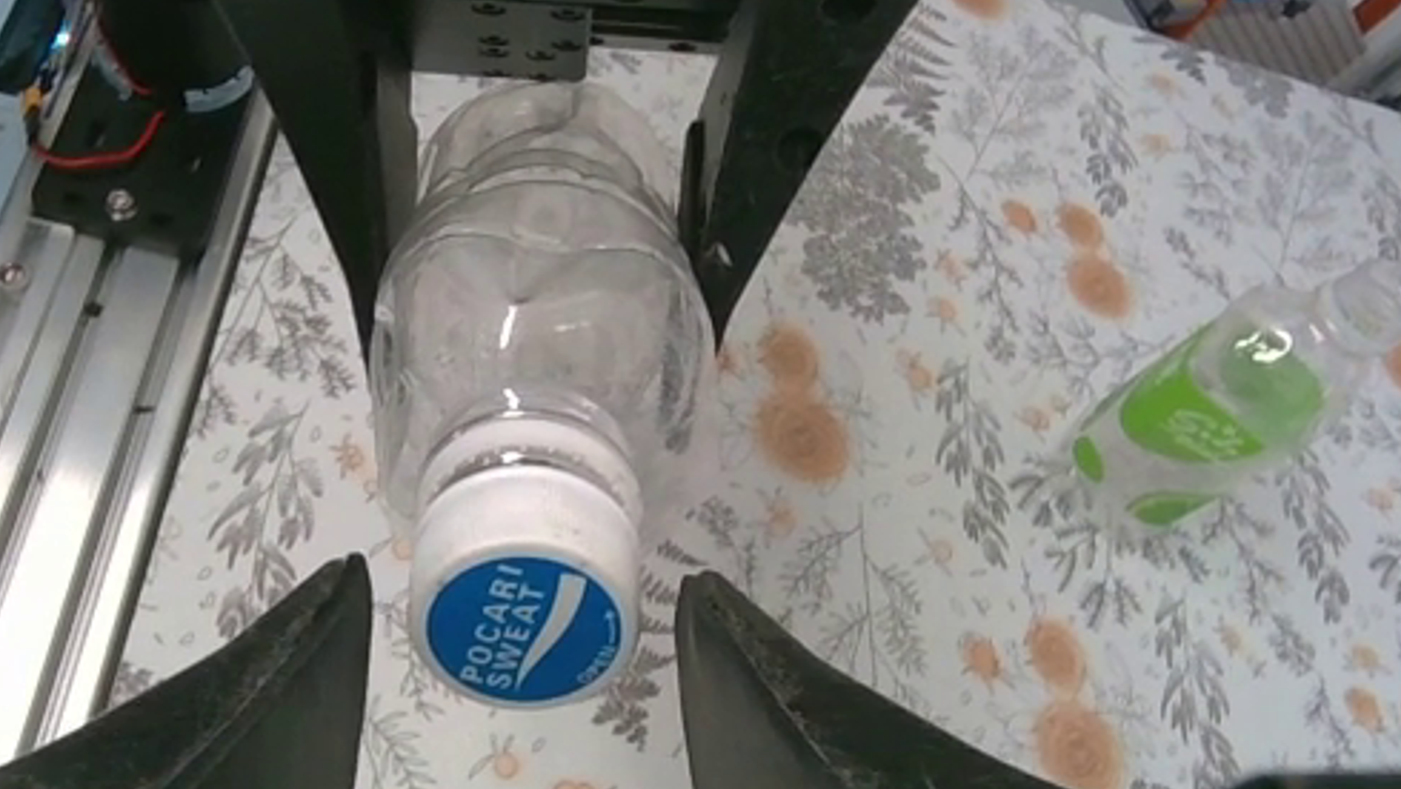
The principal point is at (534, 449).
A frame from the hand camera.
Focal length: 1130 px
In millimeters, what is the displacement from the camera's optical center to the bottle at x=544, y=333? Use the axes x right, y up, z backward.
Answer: (2, 17, -167)
